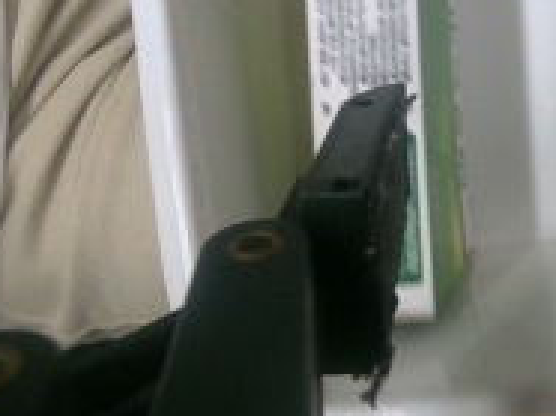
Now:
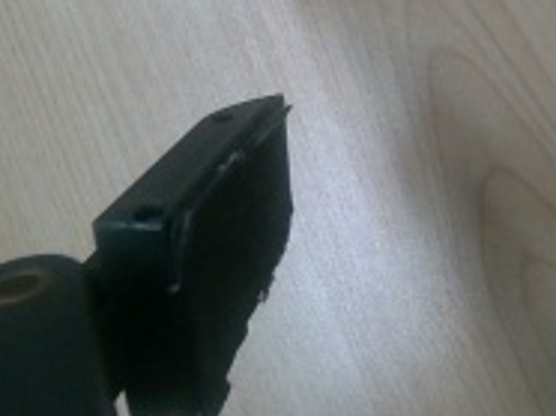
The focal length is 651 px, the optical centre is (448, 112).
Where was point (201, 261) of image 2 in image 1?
on the gripper
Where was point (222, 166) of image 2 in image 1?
on the gripper
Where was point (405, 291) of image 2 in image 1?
out of view
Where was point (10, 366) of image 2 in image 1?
on the gripper
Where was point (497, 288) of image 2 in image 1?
out of view
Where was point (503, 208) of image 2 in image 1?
out of view
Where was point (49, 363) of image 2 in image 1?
on the gripper
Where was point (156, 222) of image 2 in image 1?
on the gripper
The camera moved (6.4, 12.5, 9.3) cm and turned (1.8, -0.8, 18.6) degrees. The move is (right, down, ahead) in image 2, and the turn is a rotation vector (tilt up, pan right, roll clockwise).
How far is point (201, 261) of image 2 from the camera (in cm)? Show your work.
In image 1: it moves with the camera, so can't triangulate
Estimated depth: about 7.1 cm
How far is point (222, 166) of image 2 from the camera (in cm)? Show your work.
In image 1: it moves with the camera, so can't triangulate
Estimated depth: about 7.8 cm
